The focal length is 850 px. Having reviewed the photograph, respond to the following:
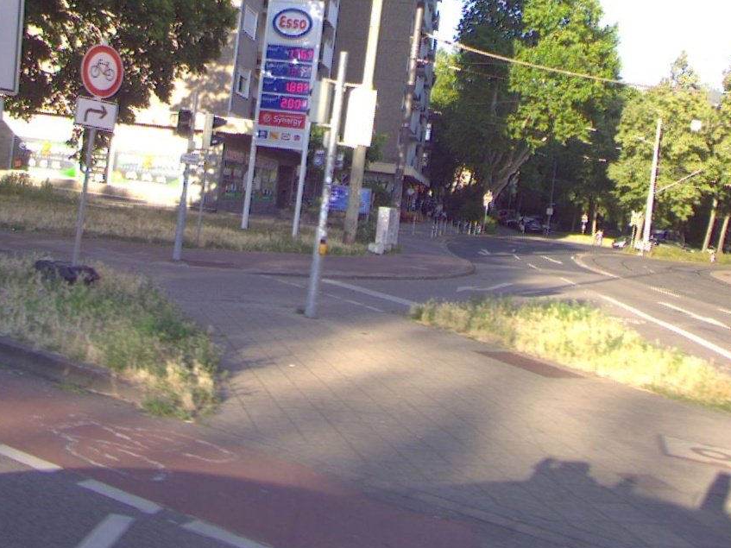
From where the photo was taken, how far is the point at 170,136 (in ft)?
127

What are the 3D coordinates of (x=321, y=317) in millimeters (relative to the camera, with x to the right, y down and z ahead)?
(-637, 575, 11973)

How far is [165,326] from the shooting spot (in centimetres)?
776

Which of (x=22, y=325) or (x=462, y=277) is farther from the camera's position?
(x=462, y=277)

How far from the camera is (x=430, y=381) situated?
846 centimetres

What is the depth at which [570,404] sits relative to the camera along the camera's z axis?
8.39 m

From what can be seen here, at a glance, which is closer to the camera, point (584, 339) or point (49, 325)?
point (49, 325)

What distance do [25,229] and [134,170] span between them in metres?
21.4

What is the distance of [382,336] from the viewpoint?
35.9 ft

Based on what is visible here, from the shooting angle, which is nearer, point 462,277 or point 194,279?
point 194,279

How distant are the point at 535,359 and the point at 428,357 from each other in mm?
1837

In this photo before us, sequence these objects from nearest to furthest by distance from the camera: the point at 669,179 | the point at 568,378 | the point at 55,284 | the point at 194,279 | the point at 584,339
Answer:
1. the point at 55,284
2. the point at 568,378
3. the point at 584,339
4. the point at 194,279
5. the point at 669,179

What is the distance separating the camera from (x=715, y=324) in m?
19.3

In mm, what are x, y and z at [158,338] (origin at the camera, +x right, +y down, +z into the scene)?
(-1837, 553, 7434)

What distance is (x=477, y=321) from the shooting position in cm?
1207

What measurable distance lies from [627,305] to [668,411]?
521 inches

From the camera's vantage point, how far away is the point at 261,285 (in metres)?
15.7

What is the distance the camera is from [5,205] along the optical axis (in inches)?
843

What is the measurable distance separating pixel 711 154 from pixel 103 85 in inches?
3178

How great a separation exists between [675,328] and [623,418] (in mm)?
9770

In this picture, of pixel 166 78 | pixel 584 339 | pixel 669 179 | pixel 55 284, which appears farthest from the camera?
pixel 669 179

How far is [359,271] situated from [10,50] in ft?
41.7

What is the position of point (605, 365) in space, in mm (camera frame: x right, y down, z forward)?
(2792, 1017, 10487)
